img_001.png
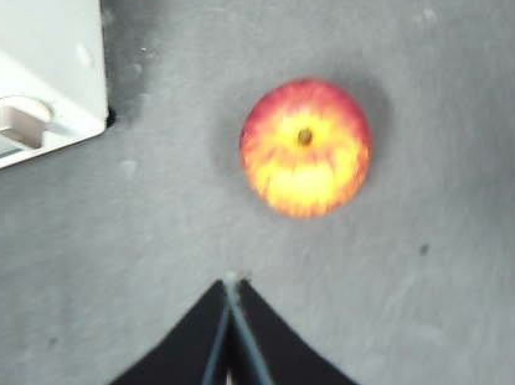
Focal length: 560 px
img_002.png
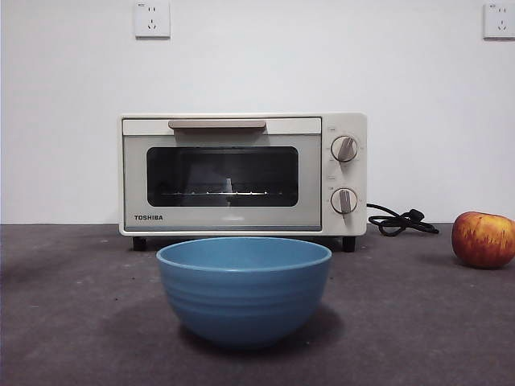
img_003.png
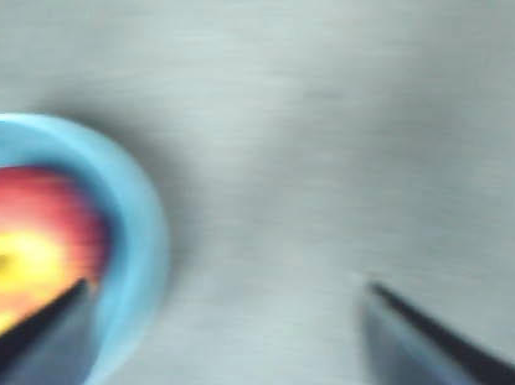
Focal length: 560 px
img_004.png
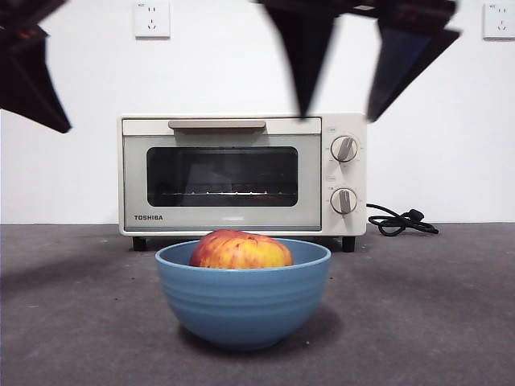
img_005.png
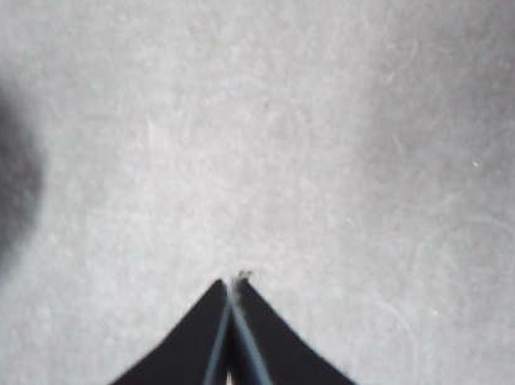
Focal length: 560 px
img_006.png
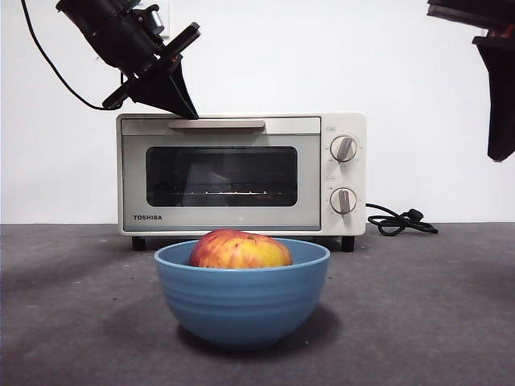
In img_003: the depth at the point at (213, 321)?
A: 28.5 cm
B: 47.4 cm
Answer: A
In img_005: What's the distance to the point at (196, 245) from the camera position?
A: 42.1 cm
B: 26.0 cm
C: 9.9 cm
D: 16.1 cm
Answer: B
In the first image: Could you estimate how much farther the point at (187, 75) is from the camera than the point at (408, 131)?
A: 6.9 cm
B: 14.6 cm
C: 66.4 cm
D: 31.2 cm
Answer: A
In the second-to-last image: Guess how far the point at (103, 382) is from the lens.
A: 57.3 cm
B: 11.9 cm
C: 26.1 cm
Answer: C
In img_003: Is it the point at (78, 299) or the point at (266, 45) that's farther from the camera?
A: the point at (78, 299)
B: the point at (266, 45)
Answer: B
